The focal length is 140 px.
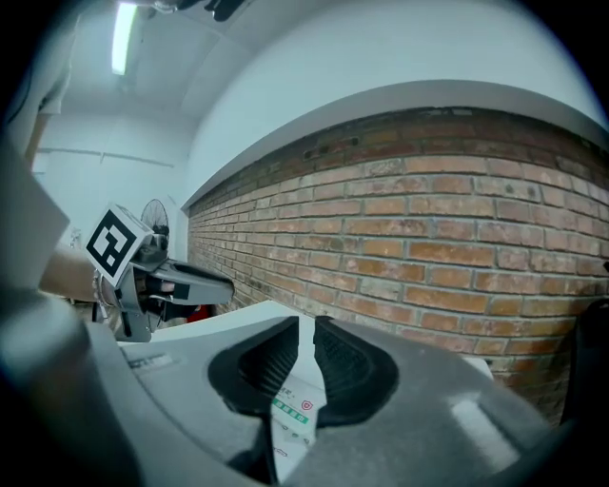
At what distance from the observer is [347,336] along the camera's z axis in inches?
2.91

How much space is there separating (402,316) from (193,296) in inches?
18.04

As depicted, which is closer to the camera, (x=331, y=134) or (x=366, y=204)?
(x=366, y=204)

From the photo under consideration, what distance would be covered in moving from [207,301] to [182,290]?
0.033 metres

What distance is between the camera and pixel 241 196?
2.755 ft

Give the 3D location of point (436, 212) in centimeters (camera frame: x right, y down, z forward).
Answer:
(32.8, -7.9, 28.5)

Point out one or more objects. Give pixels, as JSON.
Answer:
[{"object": "pack", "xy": [287, 418]}]

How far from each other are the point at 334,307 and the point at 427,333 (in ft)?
0.950

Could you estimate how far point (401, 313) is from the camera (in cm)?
32.8

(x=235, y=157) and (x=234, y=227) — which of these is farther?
(x=234, y=227)

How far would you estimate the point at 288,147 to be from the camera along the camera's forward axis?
0.596 meters

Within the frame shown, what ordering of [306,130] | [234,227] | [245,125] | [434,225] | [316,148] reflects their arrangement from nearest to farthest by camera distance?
[434,225] → [306,130] → [316,148] → [245,125] → [234,227]

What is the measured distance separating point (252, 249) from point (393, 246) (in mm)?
646

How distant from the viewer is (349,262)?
42.6 centimetres

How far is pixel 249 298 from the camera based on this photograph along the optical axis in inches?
29.49

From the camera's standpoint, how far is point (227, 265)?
92.0 cm

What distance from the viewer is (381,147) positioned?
364 mm

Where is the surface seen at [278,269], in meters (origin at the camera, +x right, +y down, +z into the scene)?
(-0.123, 0.113, 0.611)
